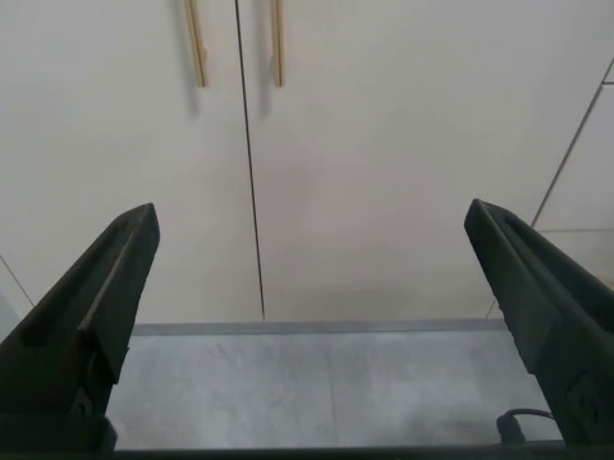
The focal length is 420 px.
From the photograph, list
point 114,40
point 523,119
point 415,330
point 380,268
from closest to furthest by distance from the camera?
point 114,40 < point 523,119 < point 380,268 < point 415,330

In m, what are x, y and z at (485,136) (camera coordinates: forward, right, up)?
(0.492, 0.205, 0.109)

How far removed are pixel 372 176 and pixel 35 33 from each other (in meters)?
0.388

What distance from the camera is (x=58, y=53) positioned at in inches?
15.63

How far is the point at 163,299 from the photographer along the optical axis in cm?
64.7

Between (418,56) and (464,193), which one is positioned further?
(464,193)

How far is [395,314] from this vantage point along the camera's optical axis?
2.328 feet

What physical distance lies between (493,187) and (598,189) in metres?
0.142

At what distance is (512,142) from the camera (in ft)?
1.640

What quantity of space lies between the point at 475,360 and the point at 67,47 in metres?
0.794

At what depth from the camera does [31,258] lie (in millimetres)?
575

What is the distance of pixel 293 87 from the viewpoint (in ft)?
1.430

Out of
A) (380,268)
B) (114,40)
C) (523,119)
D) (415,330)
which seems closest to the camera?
(114,40)

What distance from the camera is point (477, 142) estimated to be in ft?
1.628

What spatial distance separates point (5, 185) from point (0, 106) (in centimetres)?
11.1

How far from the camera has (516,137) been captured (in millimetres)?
496

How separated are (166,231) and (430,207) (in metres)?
0.355

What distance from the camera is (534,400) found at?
2.441ft

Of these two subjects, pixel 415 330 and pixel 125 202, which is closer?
pixel 125 202

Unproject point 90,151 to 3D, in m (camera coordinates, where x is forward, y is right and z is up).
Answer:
(0.470, -0.253, 0.092)

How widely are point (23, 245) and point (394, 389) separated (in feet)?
2.092

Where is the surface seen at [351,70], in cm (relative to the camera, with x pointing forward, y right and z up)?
(43.0, 4.4, 16.3)

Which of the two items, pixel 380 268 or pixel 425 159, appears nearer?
pixel 425 159
